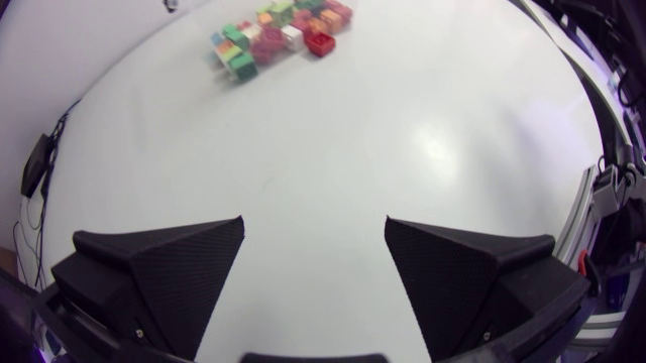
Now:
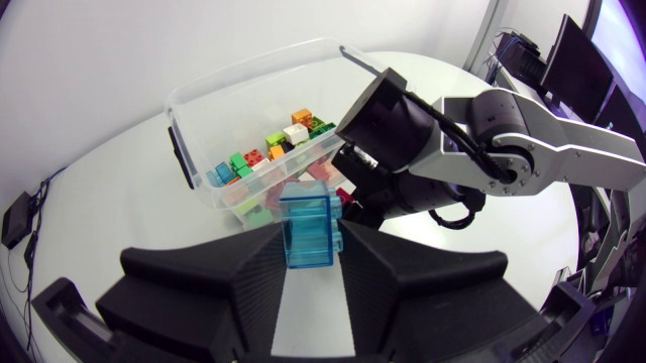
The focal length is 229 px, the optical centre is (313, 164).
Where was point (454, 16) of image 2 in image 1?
out of view
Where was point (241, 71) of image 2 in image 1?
out of view
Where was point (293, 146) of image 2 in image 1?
[279, 13]
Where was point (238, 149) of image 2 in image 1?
[231, 23]
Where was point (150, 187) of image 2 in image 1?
[155, 74]
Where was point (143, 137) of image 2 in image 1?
[152, 46]
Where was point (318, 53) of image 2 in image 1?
out of view
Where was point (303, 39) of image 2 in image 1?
out of view
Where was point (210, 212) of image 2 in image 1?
[204, 75]
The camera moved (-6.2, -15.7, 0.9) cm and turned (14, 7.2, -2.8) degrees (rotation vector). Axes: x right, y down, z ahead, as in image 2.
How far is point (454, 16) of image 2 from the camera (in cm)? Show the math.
Same point in image 1: out of view, so can't triangulate
Estimated depth ~ 76.8 cm
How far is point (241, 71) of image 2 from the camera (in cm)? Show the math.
Same point in image 1: out of view, so can't triangulate
Estimated depth ~ 28.9 cm
